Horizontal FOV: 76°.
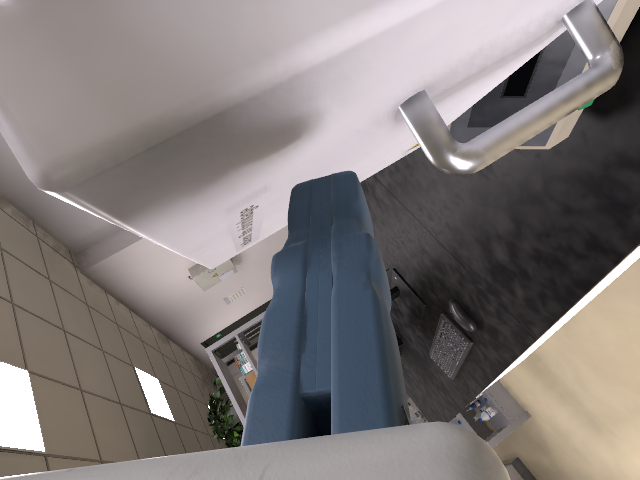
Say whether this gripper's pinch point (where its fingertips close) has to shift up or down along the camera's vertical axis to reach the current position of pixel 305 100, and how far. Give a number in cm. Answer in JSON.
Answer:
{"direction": "up", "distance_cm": 3.3}

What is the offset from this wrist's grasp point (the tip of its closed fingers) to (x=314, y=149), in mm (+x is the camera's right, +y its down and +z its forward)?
(-6, -33, 69)

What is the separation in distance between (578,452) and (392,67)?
3.647 metres

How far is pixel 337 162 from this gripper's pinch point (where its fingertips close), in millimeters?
154

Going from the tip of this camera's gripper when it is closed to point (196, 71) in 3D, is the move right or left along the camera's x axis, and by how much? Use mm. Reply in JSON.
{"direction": "left", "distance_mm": 33}

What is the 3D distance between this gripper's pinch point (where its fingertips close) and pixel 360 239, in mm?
40

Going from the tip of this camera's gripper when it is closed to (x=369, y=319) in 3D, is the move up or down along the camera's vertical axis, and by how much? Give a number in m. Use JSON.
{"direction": "down", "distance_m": 0.028}

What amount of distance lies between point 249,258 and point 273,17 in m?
6.369

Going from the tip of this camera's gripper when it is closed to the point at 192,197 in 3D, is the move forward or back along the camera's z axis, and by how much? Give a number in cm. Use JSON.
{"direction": "forward", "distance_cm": 2.5}

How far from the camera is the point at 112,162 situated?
0.097 metres

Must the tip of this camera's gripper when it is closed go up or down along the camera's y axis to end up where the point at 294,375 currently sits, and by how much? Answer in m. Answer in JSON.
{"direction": "down", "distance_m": 0.037}

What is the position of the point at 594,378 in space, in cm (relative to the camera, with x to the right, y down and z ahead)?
(154.2, 77.8, 228.8)

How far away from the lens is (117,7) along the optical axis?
0.098 m

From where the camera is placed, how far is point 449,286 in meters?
1.243

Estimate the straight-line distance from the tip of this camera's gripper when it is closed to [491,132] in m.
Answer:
0.138

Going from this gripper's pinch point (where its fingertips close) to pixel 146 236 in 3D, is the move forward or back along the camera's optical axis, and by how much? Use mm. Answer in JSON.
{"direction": "forward", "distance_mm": 42}

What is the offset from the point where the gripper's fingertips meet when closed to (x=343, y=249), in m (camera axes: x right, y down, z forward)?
(0.003, 0.014, -0.039)

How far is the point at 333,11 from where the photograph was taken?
10.7cm

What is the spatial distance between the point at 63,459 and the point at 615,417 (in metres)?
3.335

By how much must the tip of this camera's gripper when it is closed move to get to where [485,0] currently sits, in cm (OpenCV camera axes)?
(5.4, -7.0, 0.4)
